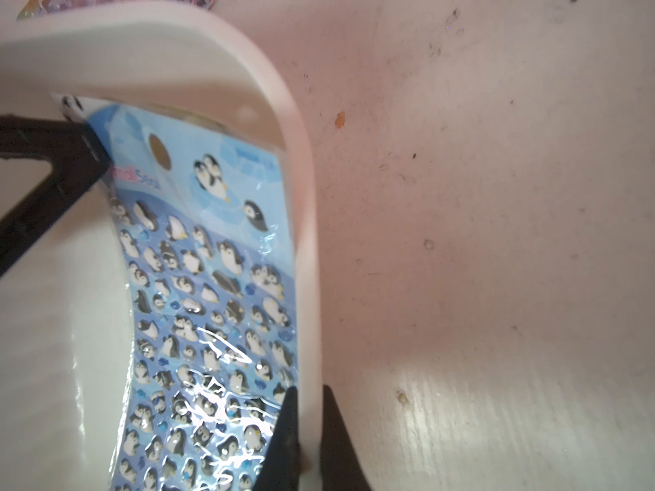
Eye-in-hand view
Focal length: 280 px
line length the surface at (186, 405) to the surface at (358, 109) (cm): 18
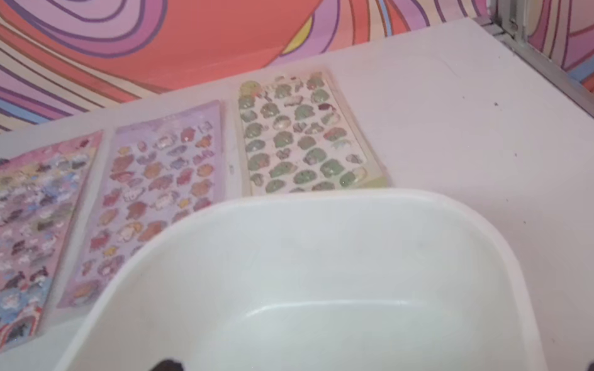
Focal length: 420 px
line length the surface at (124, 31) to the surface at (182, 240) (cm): 34
